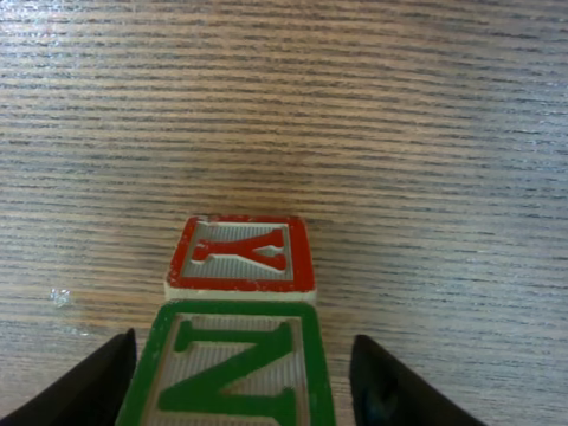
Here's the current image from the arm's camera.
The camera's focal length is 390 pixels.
### In this image, is the cube seen at (231, 372) less than 9cm from the tips of the fingers?
yes

